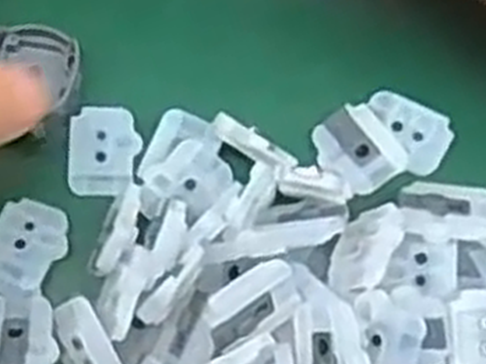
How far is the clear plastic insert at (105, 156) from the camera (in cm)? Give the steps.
Edge pixels: (105, 106), (105, 196)
Actual size ≈ 2.2 cm
Apparent size = 196 − 106 = 90 px
Focal length ≈ 1070 px
Depth = focal length × actual size / apparent size = 1070 × 2.2 / 90 = 26.2 cm
